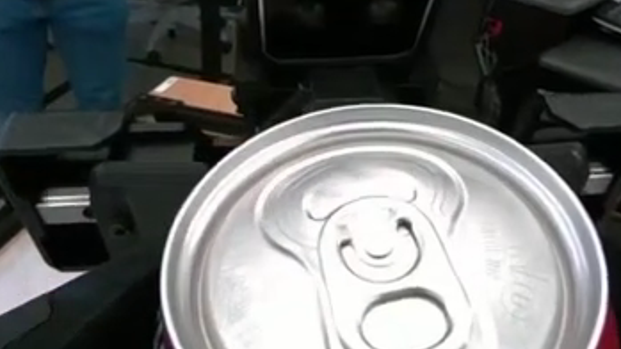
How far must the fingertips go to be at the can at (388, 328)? 0.038 metres.
